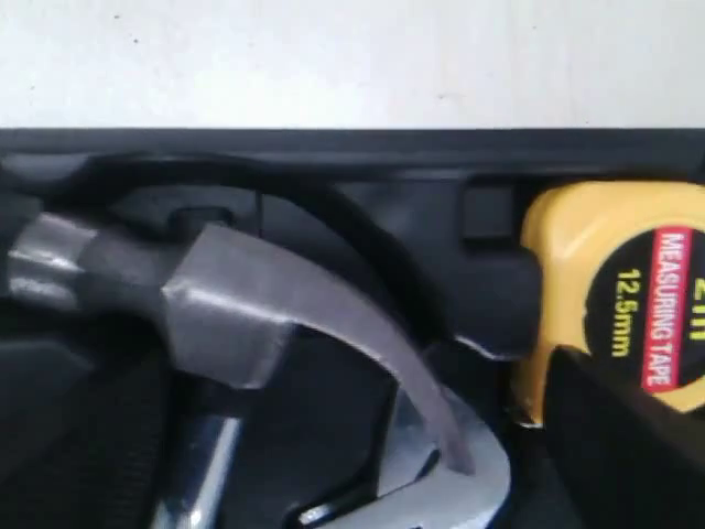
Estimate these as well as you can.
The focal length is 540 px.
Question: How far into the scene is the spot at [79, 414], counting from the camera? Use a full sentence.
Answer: The range from the camera to the spot at [79, 414] is 8 cm.

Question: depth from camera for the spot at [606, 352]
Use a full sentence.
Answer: The depth of the spot at [606, 352] is 13 cm.

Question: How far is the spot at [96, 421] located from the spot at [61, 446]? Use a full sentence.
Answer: A string stretched from the spot at [96, 421] to the spot at [61, 446] would measure 1 cm.

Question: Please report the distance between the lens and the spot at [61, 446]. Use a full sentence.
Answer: The depth of the spot at [61, 446] is 8 cm.

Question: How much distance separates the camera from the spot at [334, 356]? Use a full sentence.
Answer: From where the picture was taken, the spot at [334, 356] is about 12 cm away.

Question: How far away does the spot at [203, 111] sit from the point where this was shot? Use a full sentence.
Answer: Measured from the camera, the spot at [203, 111] is 13 cm away.

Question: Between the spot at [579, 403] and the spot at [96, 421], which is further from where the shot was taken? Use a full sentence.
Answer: Comparing the spot at [579, 403] and the spot at [96, 421], the more distant object is the spot at [579, 403].

